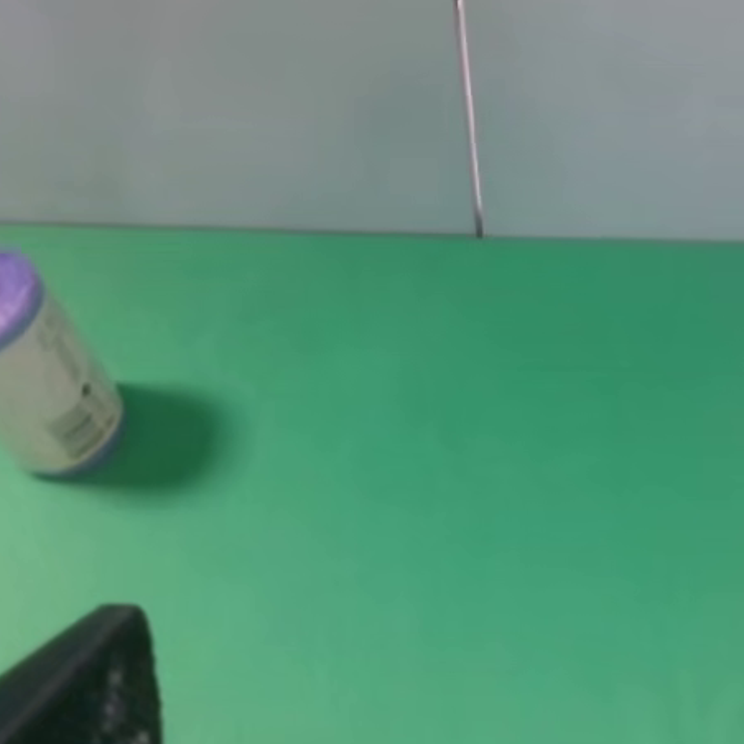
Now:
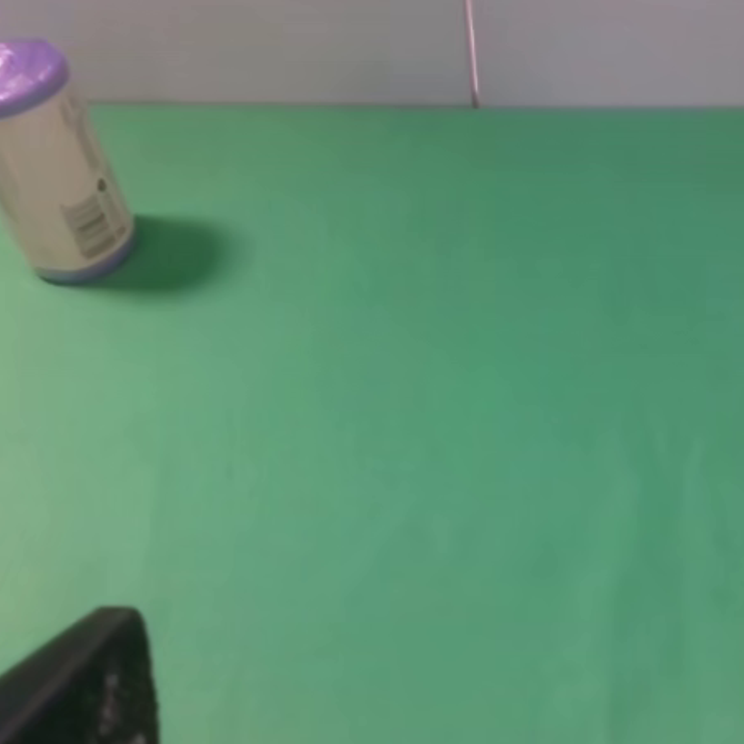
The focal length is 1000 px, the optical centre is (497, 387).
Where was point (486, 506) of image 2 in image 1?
out of view
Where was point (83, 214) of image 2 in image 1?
[68, 421]
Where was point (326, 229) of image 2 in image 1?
[325, 403]
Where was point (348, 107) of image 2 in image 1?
[340, 232]
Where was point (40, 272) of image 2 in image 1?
[29, 471]
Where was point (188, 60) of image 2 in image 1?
[166, 186]
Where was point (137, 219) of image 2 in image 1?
[124, 395]
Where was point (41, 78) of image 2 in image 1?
[14, 310]
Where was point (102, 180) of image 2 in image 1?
[86, 384]
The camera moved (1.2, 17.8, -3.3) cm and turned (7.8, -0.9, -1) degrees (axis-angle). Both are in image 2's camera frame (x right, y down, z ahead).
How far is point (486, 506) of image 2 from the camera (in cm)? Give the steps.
Same point in image 1: out of view, so can't triangulate
Depth ≈ 44.4 cm
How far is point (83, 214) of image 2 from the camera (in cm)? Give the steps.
Same point in image 1: (68, 421)
Lens distortion: small
Corrected for the turn = (68, 421) rotated by (-7.8, 0.9, 1) degrees = (79, 551)
Parallax in y = 551 − 214 = 337 px
Pixels from centre = 551 − 387 = 164 px
Depth = (focal length × move down − pixels from centre × move ahead) / parallax = (1000 × 17.8 − 164 × (-3.3)) / 337 = (17800 − (-541.2)) / 337 = 18341.2 / 337 = 54.4 cm
